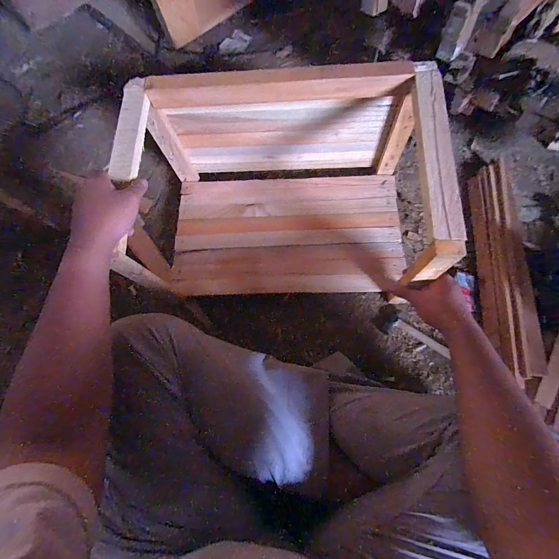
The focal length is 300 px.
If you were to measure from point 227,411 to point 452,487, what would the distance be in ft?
0.97

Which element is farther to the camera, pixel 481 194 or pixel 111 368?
pixel 481 194

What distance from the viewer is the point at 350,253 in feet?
2.26

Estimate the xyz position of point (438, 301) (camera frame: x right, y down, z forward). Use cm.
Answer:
(24.6, 3.3, 47.1)

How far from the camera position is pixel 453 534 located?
339 mm

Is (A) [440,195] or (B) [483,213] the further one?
(B) [483,213]

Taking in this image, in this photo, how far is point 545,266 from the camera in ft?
2.02

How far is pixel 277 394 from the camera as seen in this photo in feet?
1.63

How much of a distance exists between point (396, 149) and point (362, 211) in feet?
0.48

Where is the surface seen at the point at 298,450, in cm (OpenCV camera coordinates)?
(2.8, 25.1, 44.9)

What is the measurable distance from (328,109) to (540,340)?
595mm

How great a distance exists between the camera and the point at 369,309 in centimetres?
66.2

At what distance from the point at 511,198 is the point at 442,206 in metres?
0.44

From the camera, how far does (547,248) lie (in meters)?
0.65

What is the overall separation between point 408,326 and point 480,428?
0.29 meters

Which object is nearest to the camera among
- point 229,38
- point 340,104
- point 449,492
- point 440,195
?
point 449,492

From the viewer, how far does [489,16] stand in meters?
0.46

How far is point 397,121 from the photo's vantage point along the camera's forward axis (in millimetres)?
589

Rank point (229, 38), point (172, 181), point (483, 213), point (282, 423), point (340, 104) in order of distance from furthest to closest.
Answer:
point (229, 38) > point (172, 181) > point (483, 213) > point (340, 104) > point (282, 423)

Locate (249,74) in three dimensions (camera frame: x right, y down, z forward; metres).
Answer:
(-0.050, -0.338, 0.502)

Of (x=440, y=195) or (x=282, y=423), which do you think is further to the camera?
(x=282, y=423)

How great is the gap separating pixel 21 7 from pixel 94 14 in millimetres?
177

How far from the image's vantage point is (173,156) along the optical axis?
0.66 meters
